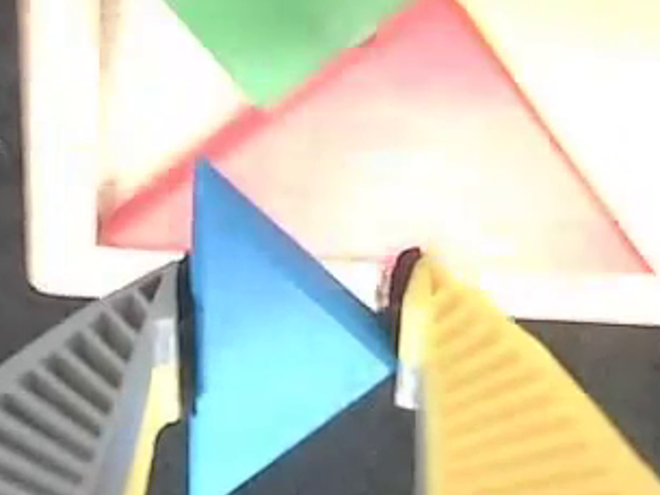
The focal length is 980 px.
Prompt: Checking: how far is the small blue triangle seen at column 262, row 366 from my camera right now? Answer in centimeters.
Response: 12.6 centimeters

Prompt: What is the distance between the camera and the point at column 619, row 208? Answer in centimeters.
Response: 17.8 centimeters

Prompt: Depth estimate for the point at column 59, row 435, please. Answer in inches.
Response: 3.7 inches

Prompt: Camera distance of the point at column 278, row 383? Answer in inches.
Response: 5.0 inches

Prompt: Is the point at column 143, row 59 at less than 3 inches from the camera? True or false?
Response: false

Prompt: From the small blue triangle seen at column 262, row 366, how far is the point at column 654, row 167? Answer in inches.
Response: 3.3 inches

